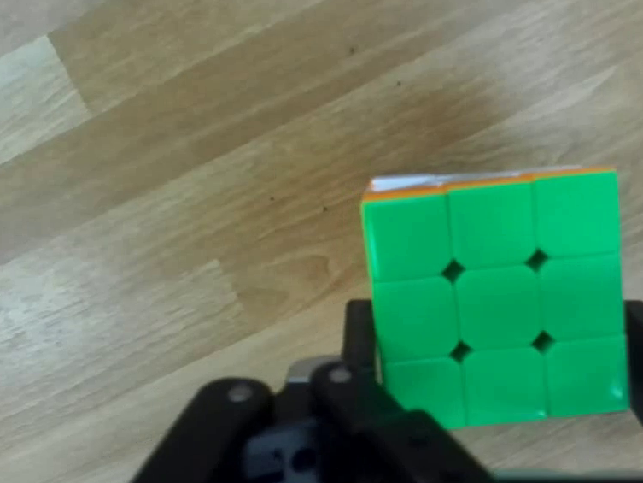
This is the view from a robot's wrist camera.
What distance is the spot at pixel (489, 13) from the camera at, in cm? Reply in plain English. The z-distance from the camera to the spot at pixel (489, 13) is 17 centimetres.
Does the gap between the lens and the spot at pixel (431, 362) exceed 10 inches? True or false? false
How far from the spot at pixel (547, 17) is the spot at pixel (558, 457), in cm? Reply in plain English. Between the spot at pixel (558, 457) and the spot at pixel (547, 17), the distance is 13 centimetres.
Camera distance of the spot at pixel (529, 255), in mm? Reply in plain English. In camera coordinates, the spot at pixel (529, 255) has a depth of 134 millimetres.
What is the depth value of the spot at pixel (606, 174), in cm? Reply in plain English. From the lens, the spot at pixel (606, 174) is about 13 centimetres away.
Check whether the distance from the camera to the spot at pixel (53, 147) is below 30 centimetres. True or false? true
